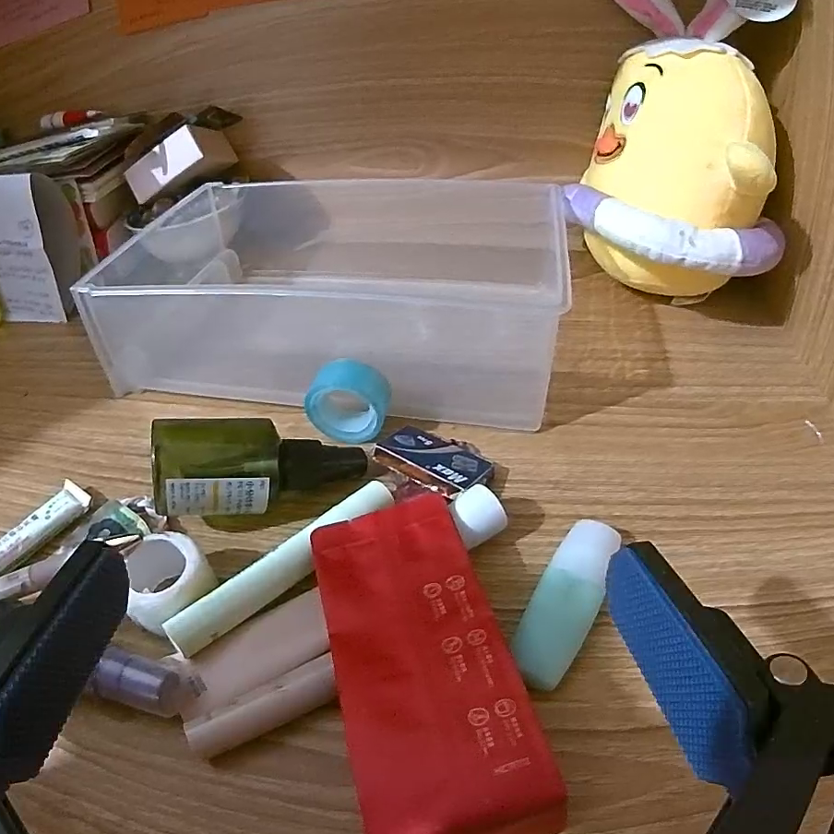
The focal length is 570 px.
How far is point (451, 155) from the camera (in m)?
0.440
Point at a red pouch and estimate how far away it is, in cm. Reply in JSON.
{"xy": [434, 682], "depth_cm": 15.1}
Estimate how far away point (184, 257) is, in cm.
37.7
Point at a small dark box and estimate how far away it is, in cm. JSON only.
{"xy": [434, 470], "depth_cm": 23.7}
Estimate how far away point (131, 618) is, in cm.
19.1
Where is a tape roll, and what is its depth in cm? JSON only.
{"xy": [345, 399], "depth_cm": 26.8}
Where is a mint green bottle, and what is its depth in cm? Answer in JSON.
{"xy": [563, 607], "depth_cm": 17.8}
